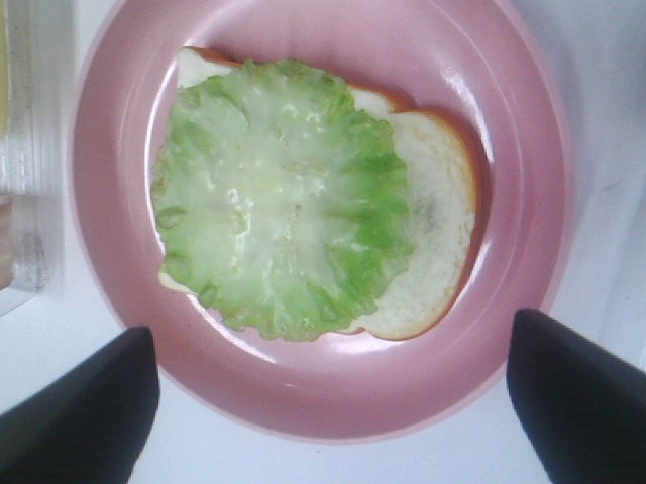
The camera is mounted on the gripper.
Between pixel 125,343 and pixel 83,246, the one lying at greater depth is pixel 83,246.
Pixel 544,240 lies at a distance from pixel 174,274 of about 151 mm.
Between pixel 295,404 and pixel 202,151, the one that lies farther from the camera is pixel 295,404.
Comparing pixel 544,240 and pixel 174,274, the smaller distance from the camera belongs to pixel 544,240.
The distance between the camera and pixel 343,46 comes out to 207 mm.
The estimated distance from pixel 295,404 to pixel 83,246 is 121 mm.
